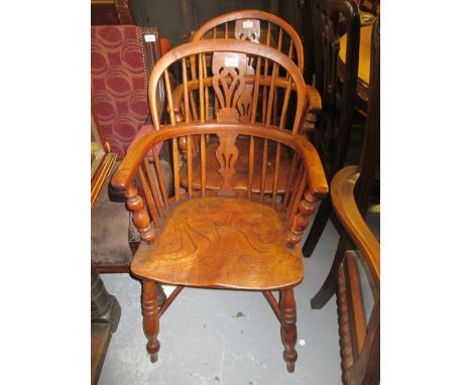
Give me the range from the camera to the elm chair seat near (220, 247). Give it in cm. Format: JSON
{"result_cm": 135.8}

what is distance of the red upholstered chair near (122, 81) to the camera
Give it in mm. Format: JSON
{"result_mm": 1809}

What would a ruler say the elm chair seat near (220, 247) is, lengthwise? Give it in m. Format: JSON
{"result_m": 0.450}

